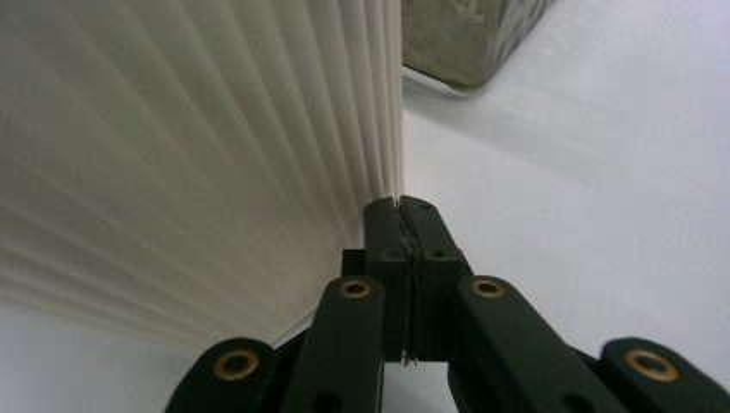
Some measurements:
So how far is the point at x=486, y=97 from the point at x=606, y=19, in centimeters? I get 7.9 cm.
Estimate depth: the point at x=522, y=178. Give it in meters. Depth: 0.145 m.
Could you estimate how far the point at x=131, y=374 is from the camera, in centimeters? That's 12.5 cm.
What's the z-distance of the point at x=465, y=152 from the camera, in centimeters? It's 15.4 cm away.
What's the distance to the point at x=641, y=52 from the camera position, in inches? 6.7 in or so.
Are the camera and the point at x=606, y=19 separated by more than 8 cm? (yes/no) Yes.
